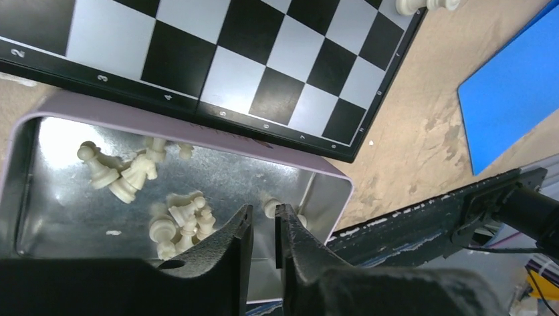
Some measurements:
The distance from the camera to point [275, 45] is 17.4 centimetres.
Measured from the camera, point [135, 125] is 13.2 centimetres away.
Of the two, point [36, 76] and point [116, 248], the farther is point [116, 248].
